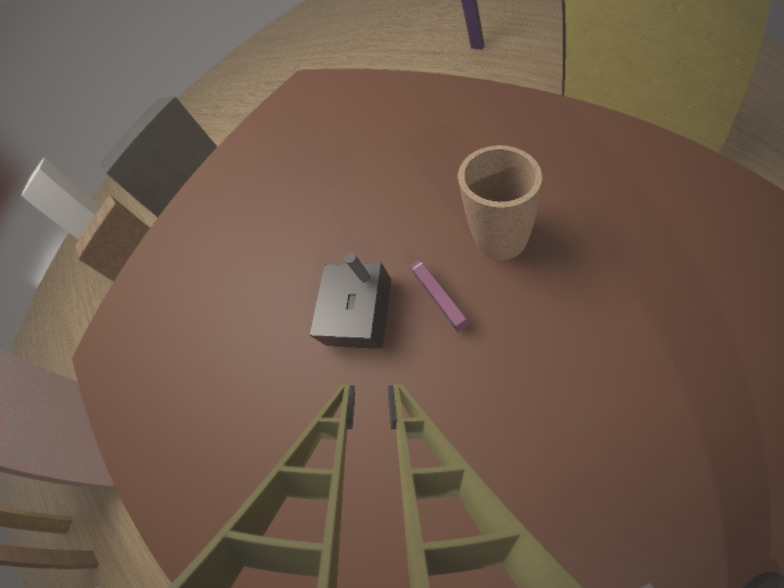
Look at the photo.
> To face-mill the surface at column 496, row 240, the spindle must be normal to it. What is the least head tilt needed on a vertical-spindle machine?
about 85°
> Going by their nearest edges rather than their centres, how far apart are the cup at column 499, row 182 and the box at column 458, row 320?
about 2.0 inches
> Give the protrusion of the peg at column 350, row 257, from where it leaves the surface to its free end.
about 1.4 inches
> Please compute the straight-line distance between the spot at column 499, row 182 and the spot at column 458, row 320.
about 5.0 inches
